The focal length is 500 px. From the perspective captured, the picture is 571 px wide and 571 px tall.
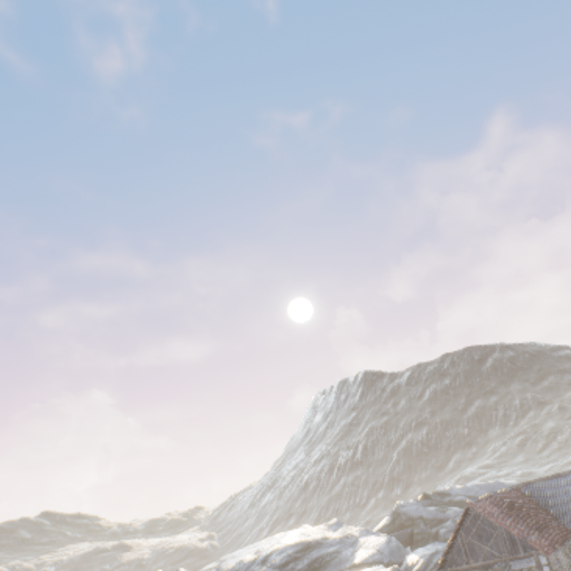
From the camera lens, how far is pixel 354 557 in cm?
3448

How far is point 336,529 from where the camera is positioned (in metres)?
40.0

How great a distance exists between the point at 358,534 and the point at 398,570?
11240 millimetres

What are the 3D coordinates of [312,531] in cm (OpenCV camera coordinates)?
(243, 2071, 3966)

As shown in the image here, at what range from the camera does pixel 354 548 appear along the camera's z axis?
3596 centimetres

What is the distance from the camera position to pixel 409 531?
40177 millimetres

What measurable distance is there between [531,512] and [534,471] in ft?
180

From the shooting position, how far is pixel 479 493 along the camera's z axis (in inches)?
1632

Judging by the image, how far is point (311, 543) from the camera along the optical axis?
3682cm

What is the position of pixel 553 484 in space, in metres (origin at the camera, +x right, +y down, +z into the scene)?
(15.85, 11.89, 26.17)

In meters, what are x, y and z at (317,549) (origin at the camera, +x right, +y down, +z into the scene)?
(2.56, 20.41, 36.15)

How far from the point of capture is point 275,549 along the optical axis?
121 ft

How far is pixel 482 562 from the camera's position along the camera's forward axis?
71.4 ft

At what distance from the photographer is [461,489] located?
42.8m
